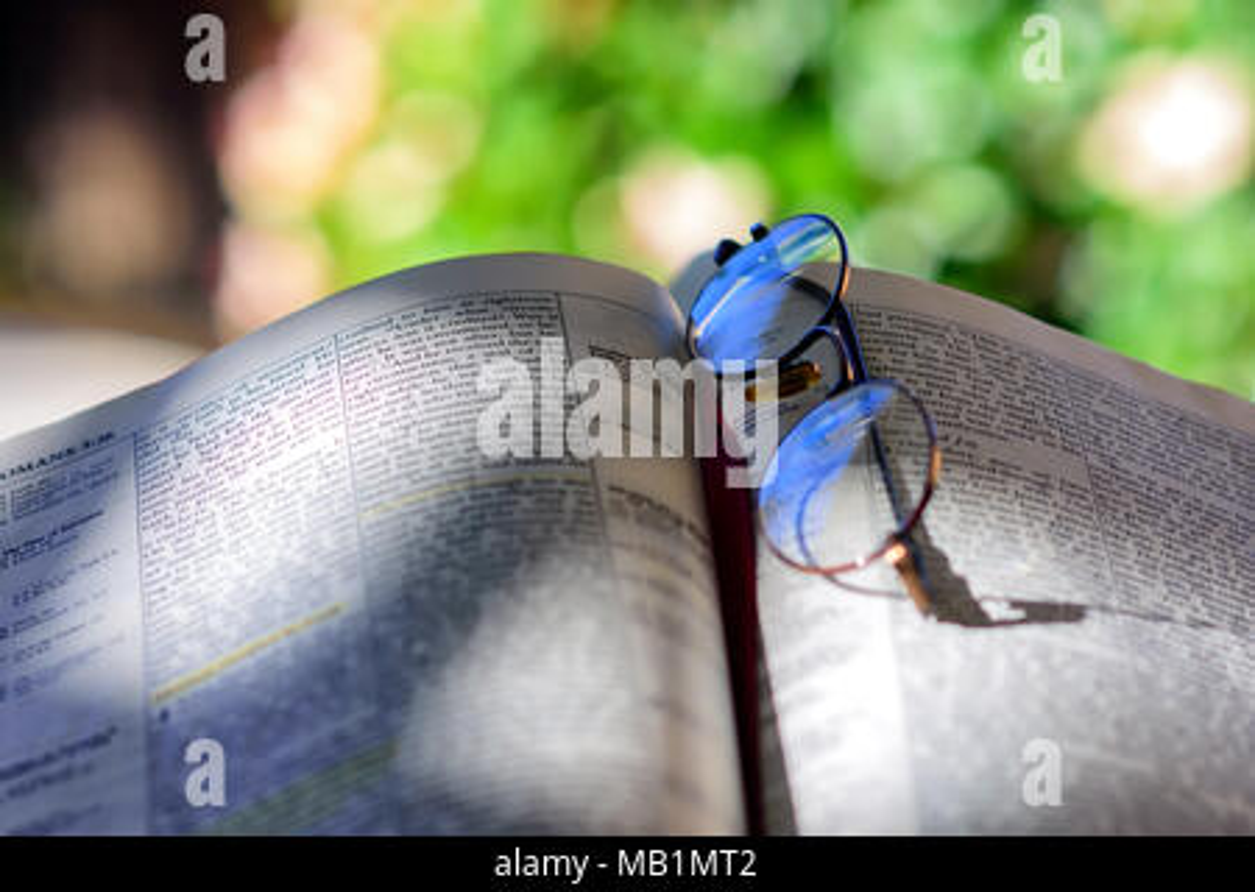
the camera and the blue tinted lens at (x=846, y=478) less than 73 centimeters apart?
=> yep
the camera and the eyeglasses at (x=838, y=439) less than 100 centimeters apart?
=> yep
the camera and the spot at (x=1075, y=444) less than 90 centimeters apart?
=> yep
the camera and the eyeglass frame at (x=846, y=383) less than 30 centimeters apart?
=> nope
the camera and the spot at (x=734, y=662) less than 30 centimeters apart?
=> nope
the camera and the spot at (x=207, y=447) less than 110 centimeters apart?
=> yep
